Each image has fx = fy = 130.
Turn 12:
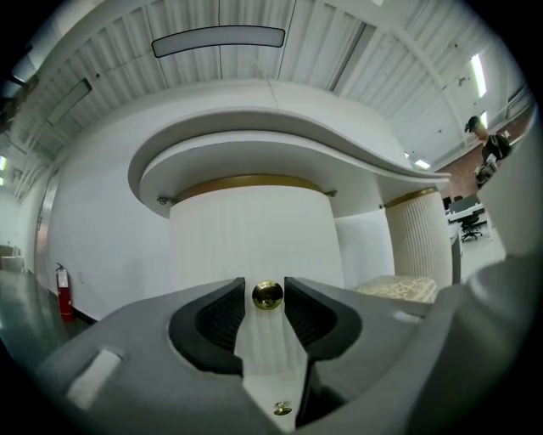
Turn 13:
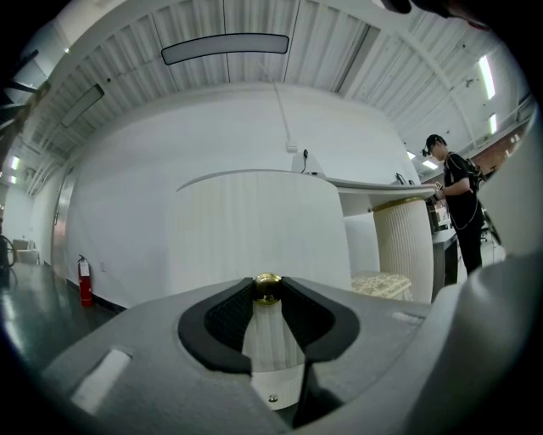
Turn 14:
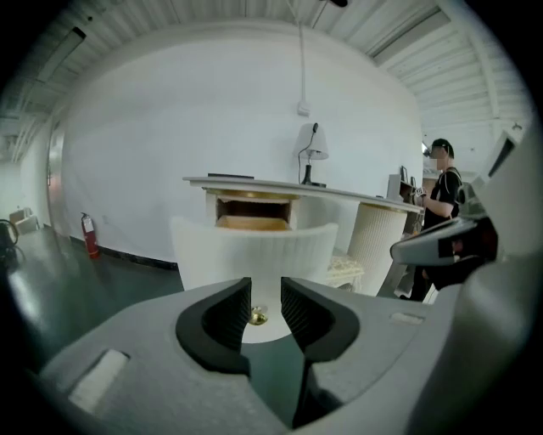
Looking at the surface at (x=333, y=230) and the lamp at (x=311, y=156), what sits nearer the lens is the surface at (x=333, y=230).
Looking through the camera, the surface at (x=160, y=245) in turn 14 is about 85.9 cm away.
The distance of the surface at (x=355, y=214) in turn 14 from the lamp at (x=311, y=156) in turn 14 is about 69.6 cm.
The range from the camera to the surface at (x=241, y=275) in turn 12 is 12.1 cm.
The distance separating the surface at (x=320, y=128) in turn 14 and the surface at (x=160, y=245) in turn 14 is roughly 142.2 cm.
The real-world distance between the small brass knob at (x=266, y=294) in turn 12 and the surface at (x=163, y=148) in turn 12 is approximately 18.8 cm.
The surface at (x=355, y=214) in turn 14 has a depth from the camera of 102.2 cm.
